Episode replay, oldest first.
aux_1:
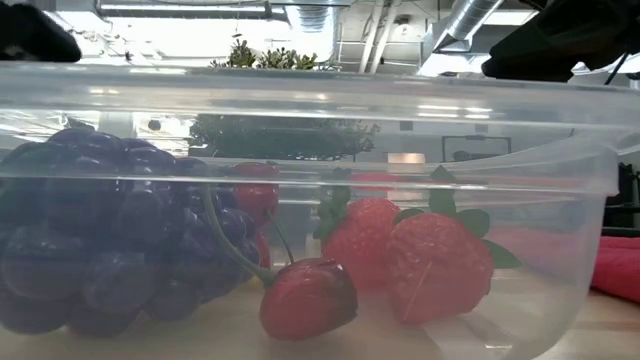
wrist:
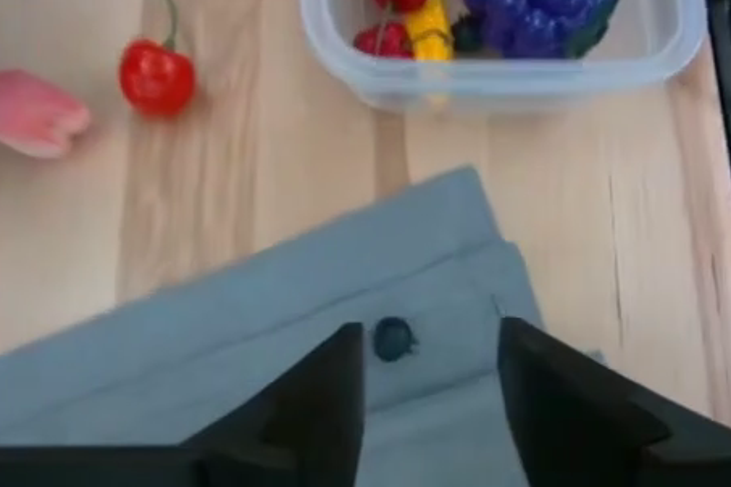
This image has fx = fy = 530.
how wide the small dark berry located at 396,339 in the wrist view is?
Best guess: 1.4 centimetres.
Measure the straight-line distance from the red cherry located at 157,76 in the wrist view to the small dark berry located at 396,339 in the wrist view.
Approximately 12.1 centimetres.
